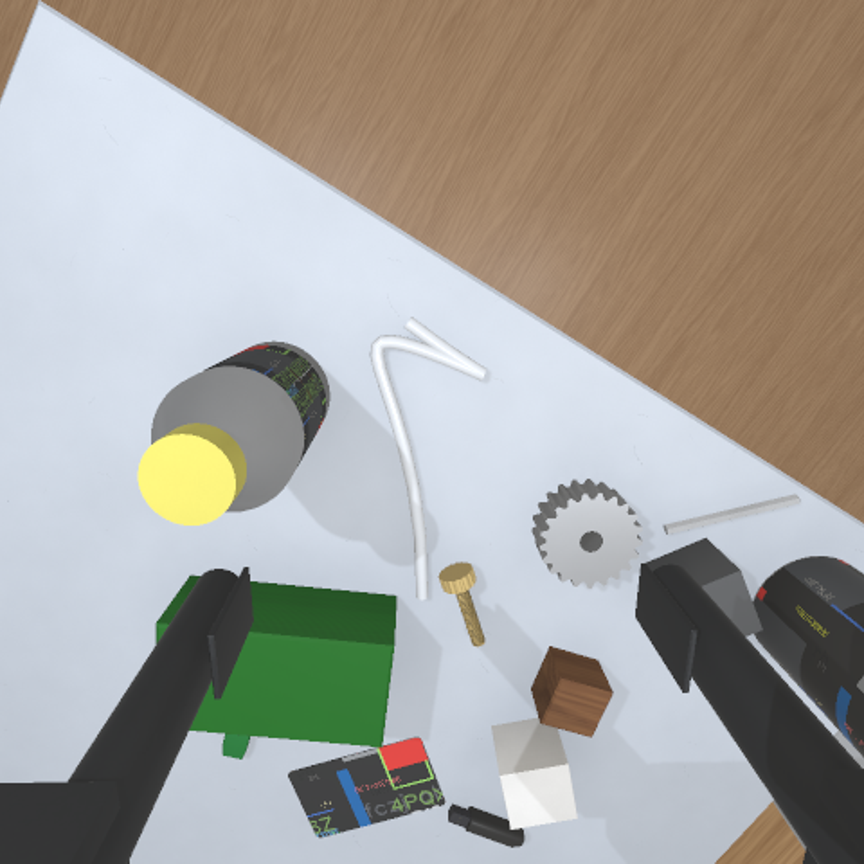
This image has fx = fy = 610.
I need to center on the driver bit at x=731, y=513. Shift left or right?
right
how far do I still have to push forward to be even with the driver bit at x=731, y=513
14.9 centimeters
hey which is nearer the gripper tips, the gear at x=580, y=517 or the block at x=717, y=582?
the gear
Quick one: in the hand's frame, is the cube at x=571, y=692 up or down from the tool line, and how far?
down: 13.4 centimeters
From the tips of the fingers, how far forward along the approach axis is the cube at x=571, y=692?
12.3 centimeters
